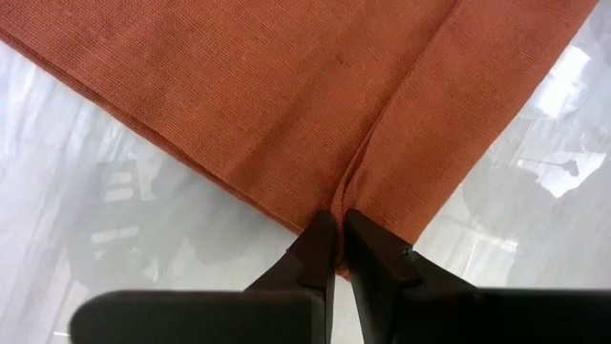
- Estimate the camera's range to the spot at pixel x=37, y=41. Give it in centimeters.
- From where the picture was taken, the spot at pixel x=37, y=41 is about 8.4 cm away.
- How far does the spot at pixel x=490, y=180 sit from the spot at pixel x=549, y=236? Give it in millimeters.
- The spot at pixel x=490, y=180 lies at a distance from the spot at pixel x=549, y=236 of about 48 mm.
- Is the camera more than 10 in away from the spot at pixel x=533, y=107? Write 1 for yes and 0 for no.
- 0
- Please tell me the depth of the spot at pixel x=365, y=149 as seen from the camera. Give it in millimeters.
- Relative to the camera, the spot at pixel x=365, y=149 sits at a depth of 111 mm.
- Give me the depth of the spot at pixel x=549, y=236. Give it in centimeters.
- The spot at pixel x=549, y=236 has a depth from the camera of 14.6 cm.
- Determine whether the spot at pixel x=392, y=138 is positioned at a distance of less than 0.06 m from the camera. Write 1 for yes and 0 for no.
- 0
